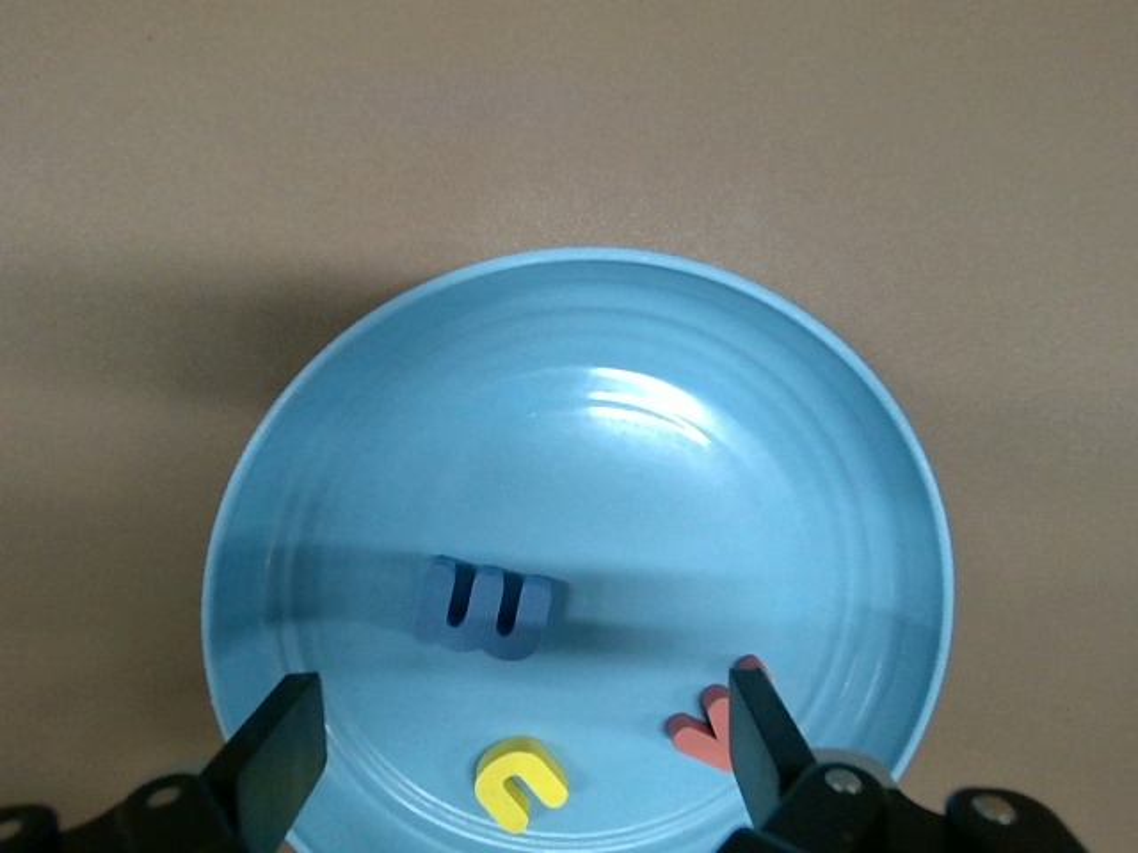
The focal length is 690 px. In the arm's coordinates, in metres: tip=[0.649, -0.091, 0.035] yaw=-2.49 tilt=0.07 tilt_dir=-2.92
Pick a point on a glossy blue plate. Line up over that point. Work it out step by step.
Glossy blue plate: at (630, 427)
Going straight down, the gripper lands at: (526, 628)
Error right in the picture: about 0.030 m
Error up in the picture: about 0.055 m
Picture right, in the arm's axes = (cos(yaw), sin(yaw)) = (cos(-2.49), sin(-2.49)) = (-0.795, -0.606)
Picture up, in the arm's axes = (-sin(yaw), cos(yaw)) = (0.606, -0.795)
Move = error right * picture right + error up * picture up = 0.030 * (-0.795, -0.606) + 0.055 * (0.606, -0.795) = (0.009, -0.062) m
Target = tip + move = (0.649, -0.091) + (0.009, -0.062) = (0.658, -0.153) m
Distance to move = sqrt(0.009^2 + (-0.062)^2) = 0.063 m
Lined up before the move (within 0.02 m)? 0.063 >= 0.02, so no
